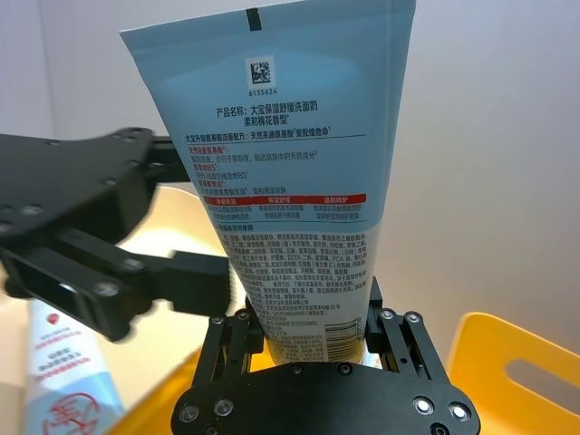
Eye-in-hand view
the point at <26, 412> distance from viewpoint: 29 cm
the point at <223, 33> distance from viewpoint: 8 cm
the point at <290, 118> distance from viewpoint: 9 cm
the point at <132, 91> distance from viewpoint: 55 cm
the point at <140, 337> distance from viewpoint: 39 cm
